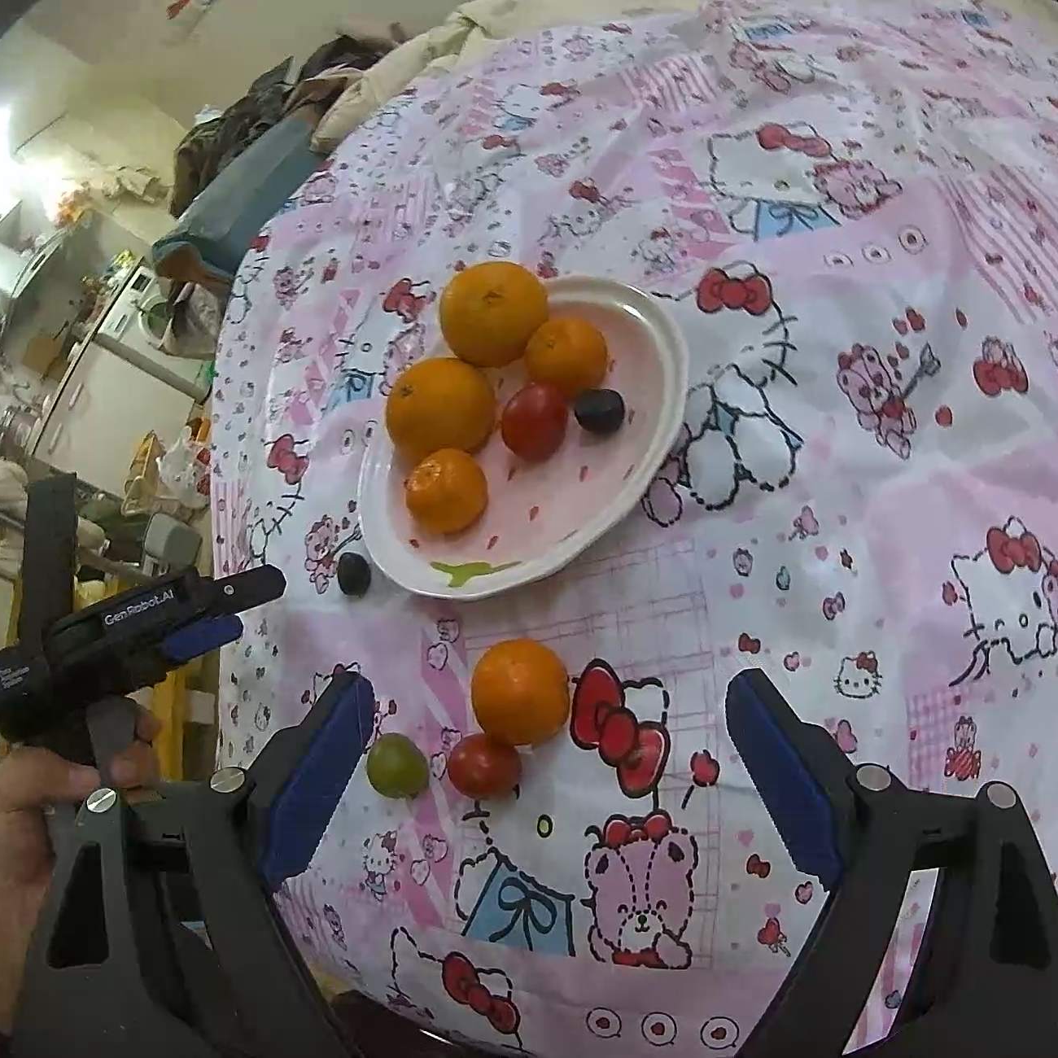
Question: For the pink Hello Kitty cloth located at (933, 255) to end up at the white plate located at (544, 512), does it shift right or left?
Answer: left

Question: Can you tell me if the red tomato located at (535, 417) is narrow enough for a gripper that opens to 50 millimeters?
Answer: yes

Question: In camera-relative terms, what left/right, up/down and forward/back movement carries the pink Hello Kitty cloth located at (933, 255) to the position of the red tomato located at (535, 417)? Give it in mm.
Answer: left 192 millimeters, down 78 millimeters, forward 81 millimeters

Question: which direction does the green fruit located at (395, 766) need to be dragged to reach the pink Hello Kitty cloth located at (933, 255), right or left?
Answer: right

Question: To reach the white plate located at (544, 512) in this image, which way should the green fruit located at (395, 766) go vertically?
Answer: up

